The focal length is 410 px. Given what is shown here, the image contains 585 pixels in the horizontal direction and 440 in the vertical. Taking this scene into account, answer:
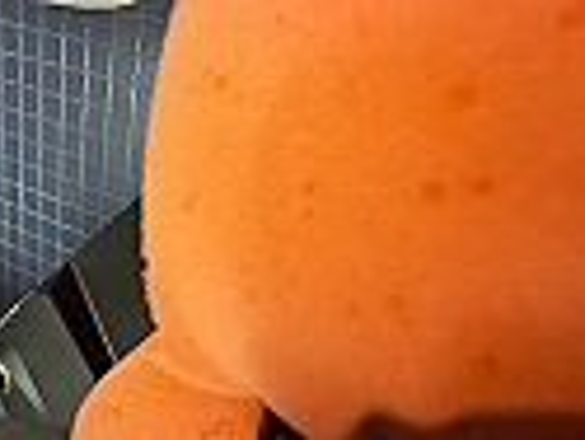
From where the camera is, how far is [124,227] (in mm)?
465

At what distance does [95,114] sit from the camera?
697 millimetres

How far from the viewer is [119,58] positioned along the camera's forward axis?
25.64 inches

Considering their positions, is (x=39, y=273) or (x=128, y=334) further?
(x=39, y=273)

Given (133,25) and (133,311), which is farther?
(133,25)

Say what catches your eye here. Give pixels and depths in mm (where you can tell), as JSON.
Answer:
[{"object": "blue tiled floor", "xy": [25, 152], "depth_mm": 773}, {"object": "sponge", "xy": [390, 203]}]

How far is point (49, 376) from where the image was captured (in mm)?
505

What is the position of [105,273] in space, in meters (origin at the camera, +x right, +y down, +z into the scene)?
(-0.233, 0.067, 0.487)

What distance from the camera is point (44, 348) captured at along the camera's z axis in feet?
1.62

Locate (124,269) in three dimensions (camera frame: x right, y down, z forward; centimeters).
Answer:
(-20.3, 5.9, 47.4)

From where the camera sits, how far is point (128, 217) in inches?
18.13

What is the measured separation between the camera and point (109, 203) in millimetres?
744

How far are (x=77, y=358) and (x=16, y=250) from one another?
0.54 metres

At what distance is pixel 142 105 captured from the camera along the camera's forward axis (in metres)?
0.66

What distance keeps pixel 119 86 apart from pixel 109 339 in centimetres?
42.0

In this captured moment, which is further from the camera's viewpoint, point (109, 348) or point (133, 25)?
point (133, 25)

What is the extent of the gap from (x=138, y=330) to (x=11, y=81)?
23.39 inches

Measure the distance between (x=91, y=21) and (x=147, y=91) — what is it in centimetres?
15.2
